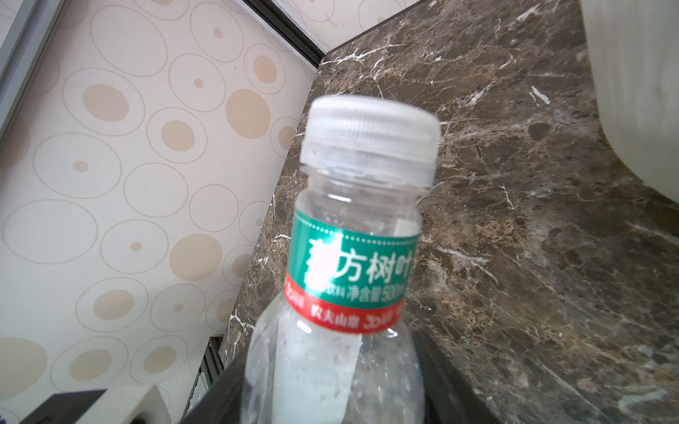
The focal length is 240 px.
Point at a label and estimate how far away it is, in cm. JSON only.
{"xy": [347, 268], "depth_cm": 6.1}
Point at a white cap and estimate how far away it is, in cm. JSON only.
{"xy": [371, 139], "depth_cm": 6.0}
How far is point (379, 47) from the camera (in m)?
0.43
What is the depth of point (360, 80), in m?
0.44
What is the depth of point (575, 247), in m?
0.17
